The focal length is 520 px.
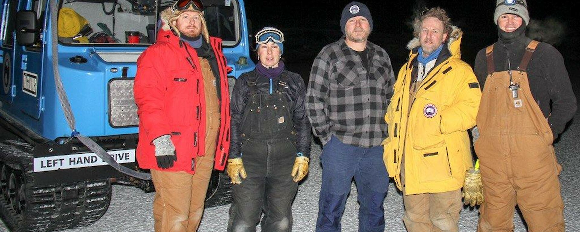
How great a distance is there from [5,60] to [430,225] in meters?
4.82

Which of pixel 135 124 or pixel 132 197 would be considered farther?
pixel 132 197

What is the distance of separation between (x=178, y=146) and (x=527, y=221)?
8.21 feet

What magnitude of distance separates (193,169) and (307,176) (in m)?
3.31

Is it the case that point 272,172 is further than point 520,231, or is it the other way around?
point 520,231

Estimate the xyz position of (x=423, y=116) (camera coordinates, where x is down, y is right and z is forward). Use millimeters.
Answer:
(1, 911, 3533)

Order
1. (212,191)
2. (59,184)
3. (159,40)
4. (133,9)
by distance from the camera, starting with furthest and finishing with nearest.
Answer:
(133,9) > (212,191) > (59,184) > (159,40)

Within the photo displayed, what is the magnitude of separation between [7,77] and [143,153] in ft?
10.1

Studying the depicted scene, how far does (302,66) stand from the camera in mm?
23047

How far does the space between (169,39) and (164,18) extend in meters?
0.19

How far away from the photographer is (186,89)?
339cm

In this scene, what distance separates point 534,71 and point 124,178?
11.8 feet

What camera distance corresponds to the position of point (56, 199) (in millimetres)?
4434

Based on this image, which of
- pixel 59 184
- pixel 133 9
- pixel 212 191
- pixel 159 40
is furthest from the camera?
pixel 133 9

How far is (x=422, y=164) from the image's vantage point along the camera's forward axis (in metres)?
3.58

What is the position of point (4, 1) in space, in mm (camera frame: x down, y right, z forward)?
(-1366, -3411, 6176)

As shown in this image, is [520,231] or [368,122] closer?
[368,122]

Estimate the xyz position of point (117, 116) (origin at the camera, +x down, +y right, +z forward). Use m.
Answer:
(0.00, -1.51, 4.53)

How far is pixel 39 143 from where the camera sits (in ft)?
14.7

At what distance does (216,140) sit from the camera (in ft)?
12.1

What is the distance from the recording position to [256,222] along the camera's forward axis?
3879 millimetres

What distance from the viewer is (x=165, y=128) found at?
10.8 feet

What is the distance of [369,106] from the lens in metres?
3.74
